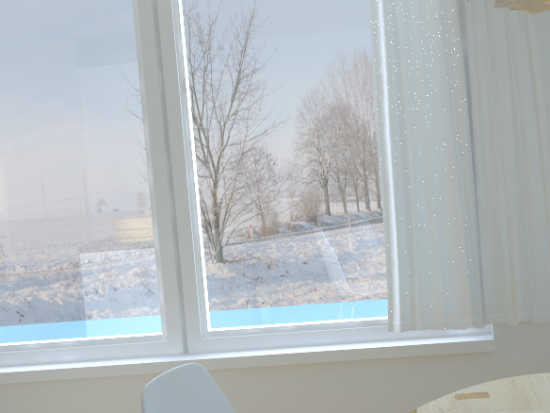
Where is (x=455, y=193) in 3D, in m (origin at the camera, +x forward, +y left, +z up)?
(3.40, -0.74, 0.05)

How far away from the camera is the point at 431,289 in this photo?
3.46m

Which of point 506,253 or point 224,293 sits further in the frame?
point 224,293

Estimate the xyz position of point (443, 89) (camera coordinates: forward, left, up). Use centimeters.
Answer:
(340, -70, 49)

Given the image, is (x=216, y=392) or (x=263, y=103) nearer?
(x=216, y=392)

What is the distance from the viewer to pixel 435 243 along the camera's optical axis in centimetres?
343

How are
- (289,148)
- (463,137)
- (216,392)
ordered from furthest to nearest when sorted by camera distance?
1. (289,148)
2. (463,137)
3. (216,392)

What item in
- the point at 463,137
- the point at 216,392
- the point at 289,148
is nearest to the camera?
the point at 216,392

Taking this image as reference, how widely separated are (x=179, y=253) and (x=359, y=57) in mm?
1200

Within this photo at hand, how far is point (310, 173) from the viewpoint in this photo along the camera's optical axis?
3707 millimetres

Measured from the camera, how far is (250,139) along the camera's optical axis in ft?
12.3

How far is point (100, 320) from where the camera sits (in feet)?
12.8

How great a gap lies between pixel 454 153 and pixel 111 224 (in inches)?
62.2

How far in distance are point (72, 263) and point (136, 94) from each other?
82 cm

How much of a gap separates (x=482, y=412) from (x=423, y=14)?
189cm

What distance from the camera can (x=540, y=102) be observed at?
3358 mm

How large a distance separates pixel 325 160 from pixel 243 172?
372mm

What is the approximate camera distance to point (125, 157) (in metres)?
3.83

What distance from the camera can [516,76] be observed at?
3383 mm

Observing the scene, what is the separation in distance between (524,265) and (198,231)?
1.43 m

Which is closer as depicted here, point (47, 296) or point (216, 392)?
point (216, 392)

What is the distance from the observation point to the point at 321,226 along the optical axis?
3718 mm

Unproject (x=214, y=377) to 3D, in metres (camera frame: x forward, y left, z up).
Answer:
(3.75, 0.26, -0.75)
